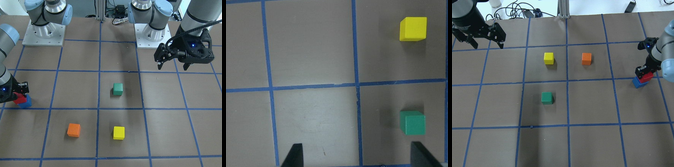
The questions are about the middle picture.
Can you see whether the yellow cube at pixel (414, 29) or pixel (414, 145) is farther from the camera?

the yellow cube at pixel (414, 29)

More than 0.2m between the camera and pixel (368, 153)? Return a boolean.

true

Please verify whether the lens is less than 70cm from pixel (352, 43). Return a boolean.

true

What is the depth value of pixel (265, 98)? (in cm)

49.7cm

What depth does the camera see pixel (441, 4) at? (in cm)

44.9cm

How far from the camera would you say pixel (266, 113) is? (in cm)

50.2cm

